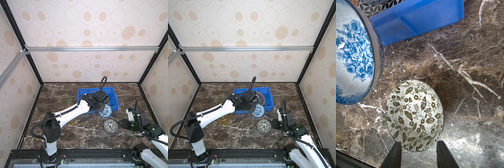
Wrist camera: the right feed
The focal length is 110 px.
### What is the depth gap between the gripper fingertips and the black-white bowl seen at x=414, y=114, along the approach direction only?
A) 2.7 cm
B) 5.8 cm
C) 12.6 cm
C

### Give the lateral move that would center the gripper on the black-white bowl seen at x=414, y=114. I need it in cm.
left: 0.8 cm

